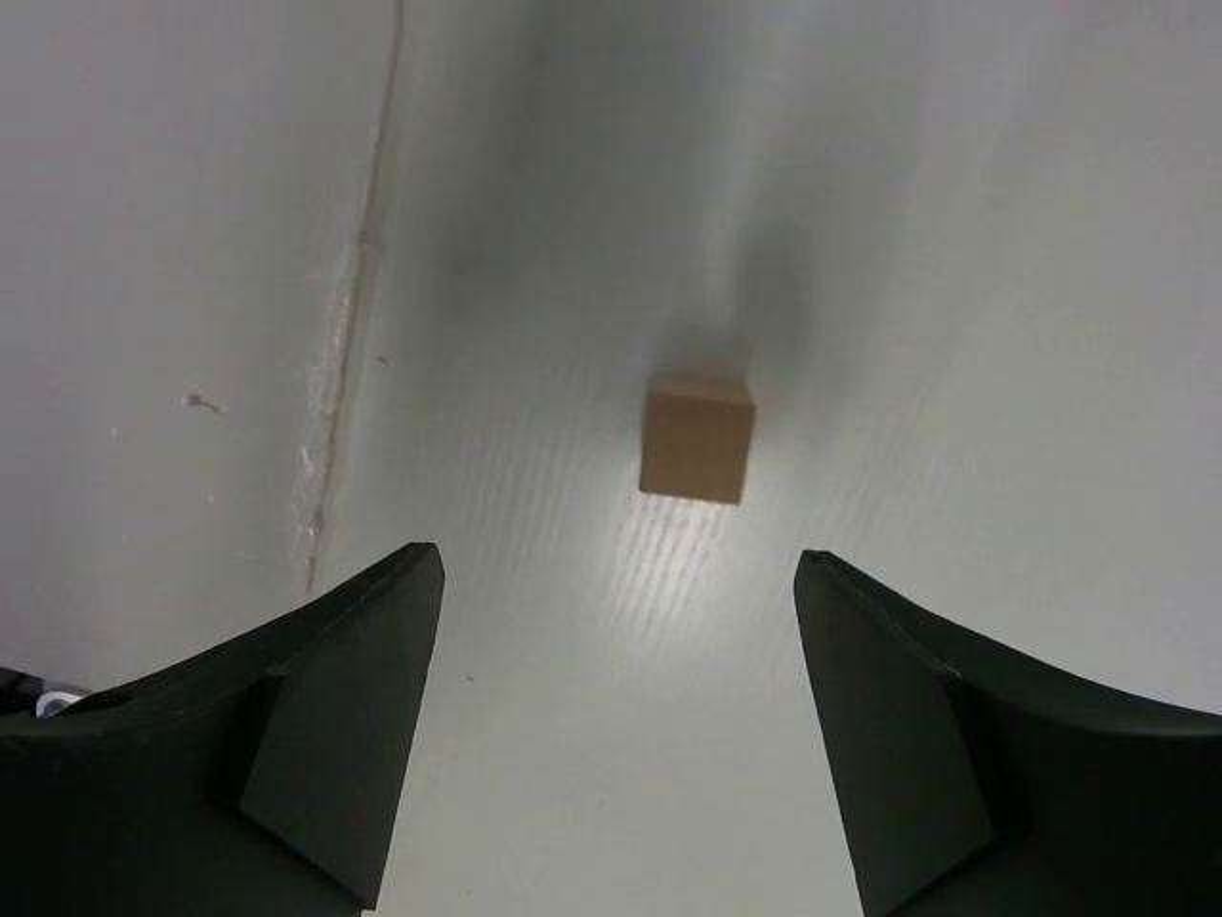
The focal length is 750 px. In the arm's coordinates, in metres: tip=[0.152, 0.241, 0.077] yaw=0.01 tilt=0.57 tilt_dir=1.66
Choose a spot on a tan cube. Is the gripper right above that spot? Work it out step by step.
Tan cube: pixel (697, 415)
Where the gripper would land: (628, 453)
Error right in the image: about 0.020 m
Error up in the image: about 0.019 m
Image right, in the arm's axes = (cos(yaw), sin(yaw)) = (cos(0.01), sin(0.01)) = (1.000, 0.010)
Image up, in the arm's axes = (-sin(yaw), cos(yaw)) = (-0.010, 1.000)
Move = error right * image right + error up * image up = 0.020 * (1.000, 0.010) + 0.019 * (-0.010, 1.000) = (0.020, 0.019) m
Goal = tip + move = (0.152, 0.241) + (0.020, 0.019) = (0.172, 0.260) m
Distance to move = sqrt(0.020^2 + 0.019^2) = 0.028 m
Lined up (within 0.02 m)? 0.028 >= 0.02, so no
